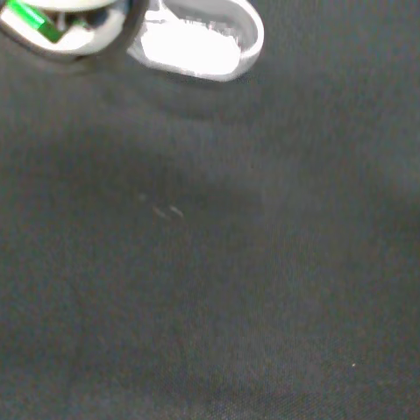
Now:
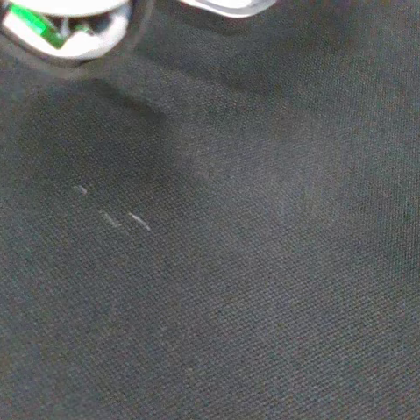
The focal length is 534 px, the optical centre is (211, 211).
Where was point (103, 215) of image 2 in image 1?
[155, 209]
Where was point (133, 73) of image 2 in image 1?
[165, 121]
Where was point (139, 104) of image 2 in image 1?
[171, 141]
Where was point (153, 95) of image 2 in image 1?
[178, 134]
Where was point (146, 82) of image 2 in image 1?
[174, 127]
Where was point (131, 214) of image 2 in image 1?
[171, 207]
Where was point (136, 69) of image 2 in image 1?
[167, 119]
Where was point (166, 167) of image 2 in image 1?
[190, 177]
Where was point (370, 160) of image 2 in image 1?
[321, 159]
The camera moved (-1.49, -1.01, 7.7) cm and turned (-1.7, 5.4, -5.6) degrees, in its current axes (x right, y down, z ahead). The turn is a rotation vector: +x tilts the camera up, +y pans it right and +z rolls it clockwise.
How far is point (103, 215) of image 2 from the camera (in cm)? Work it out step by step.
Match in image 1: (155, 209)
Lens distortion: small
With the camera's turn undone = (155, 209) rotated by (1.7, -5.4, 5.6) degrees = (105, 185)
Disparity in y = 185 - 215 = -30 px
Pixels from centre = 185 - 211 = -26 px
Depth = (focal length · move down - pixels from centre · move ahead) / disparity = (534 · (-1.01) - (-26) · 7.7) / (-30) = (-539.34 - (-200.2)) / (-30) = -339.14 / (-30) = 11.3 cm
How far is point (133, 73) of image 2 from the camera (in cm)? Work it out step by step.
Match in image 1: (165, 121)
Lens distortion: small
With the camera's turn undone = (165, 121) rotated by (1.7, -5.4, 5.6) degrees = (123, 97)
Disparity in y = 97 - 73 = 24 px
Pixels from centre = 97 - 211 = -114 px
Depth = (focal length · move down - pixels from centre · move ahead) / disparity = (534 · (-1.01) - (-114) · 7.7) / 24 = (-539.34 - (-877.8)) / 24 = 338.46 / 24 = 14.1 cm
